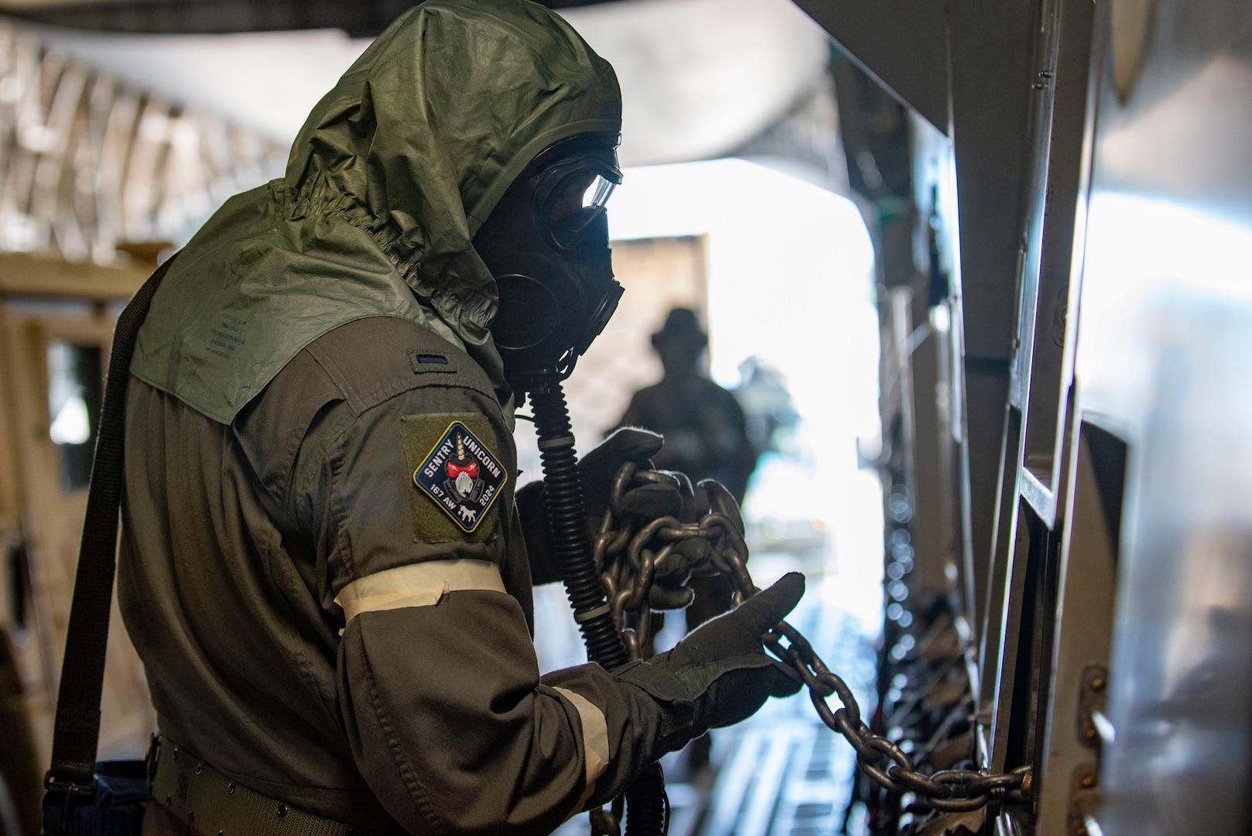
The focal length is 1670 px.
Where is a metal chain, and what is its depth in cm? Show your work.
Pixel: (729, 556)
Endpoints: (609, 508), (976, 809)
Apparent span = √((976 - 609)² + (809 - 508)²) = 475 px
True span ≈ 46.8 cm
Depth = focal length × true span / apparent span = 1670 × 46.8 / 475 = 164.5 cm
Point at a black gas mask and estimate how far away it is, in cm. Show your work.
Pixel: (553, 257)
Endpoints: (524, 390), (573, 137)
Apparent span = √((573 - 524)² + (390 - 137)²) = 258 px
True span ≈ 23.9 cm
Depth = focal length × true span / apparent span = 1670 × 23.9 / 258 = 154.7 cm
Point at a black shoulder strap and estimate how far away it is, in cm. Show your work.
Pixel: (98, 567)
Endpoints: (68, 785), (169, 258)
Apparent span = √((169 - 68)² + (785 - 258)²) = 537 px
True span ≈ 51.3 cm
Depth = focal length × true span / apparent span = 1670 × 51.3 / 537 = 159.5 cm
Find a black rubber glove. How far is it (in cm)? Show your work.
Pixel: (720, 667)
Endpoints: (660, 727), (802, 594)
Apparent span = √((802 - 660)² + (727 - 594)²) = 195 px
True span ≈ 18.1 cm
Depth = focal length × true span / apparent span = 1670 × 18.1 / 195 = 155.0 cm
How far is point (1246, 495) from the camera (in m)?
1.006
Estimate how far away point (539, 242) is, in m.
1.538
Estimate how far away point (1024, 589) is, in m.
1.549
